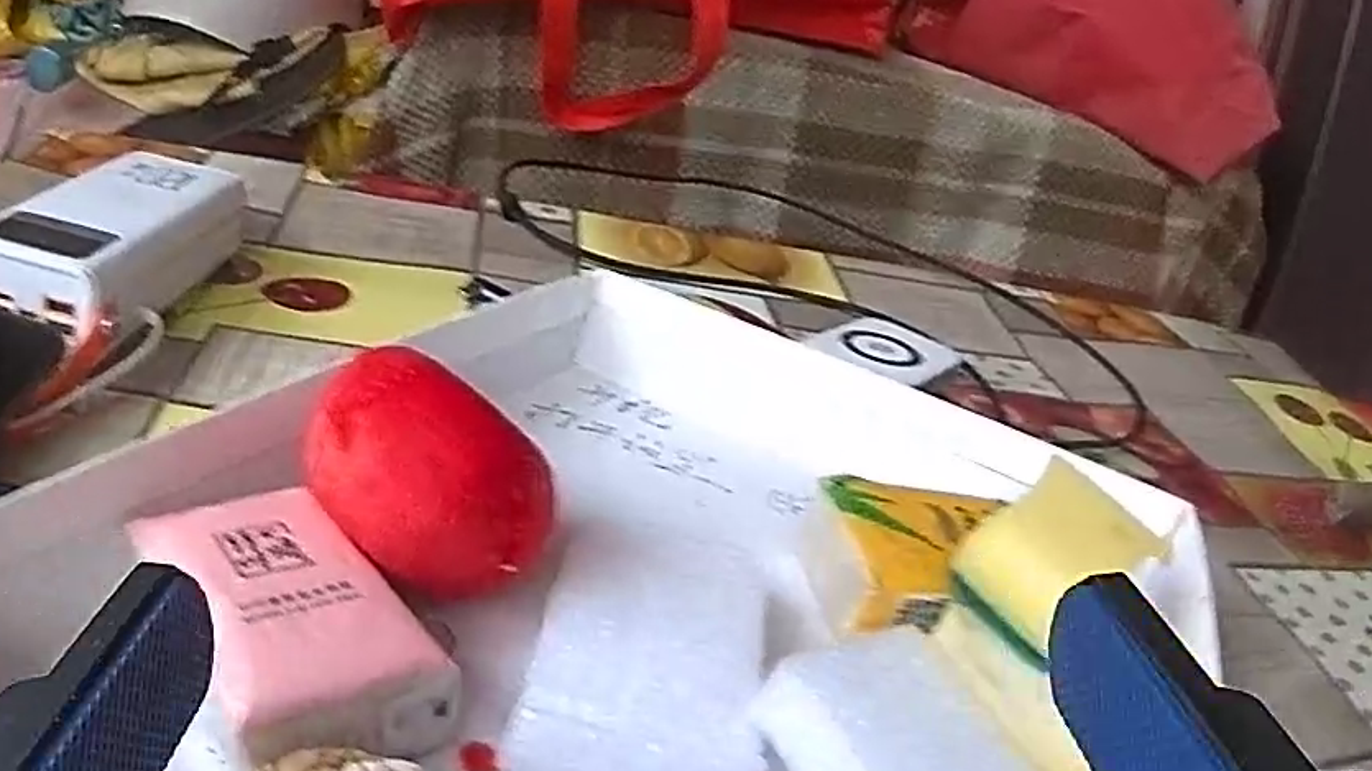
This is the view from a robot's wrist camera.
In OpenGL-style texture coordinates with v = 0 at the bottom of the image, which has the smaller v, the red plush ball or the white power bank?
the red plush ball
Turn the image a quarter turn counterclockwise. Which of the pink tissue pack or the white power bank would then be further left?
the white power bank
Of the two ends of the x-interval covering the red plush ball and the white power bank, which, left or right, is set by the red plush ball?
right
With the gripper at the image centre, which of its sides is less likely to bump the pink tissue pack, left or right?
right
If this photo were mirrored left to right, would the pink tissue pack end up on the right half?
yes
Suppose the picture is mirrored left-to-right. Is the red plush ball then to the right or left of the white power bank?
left
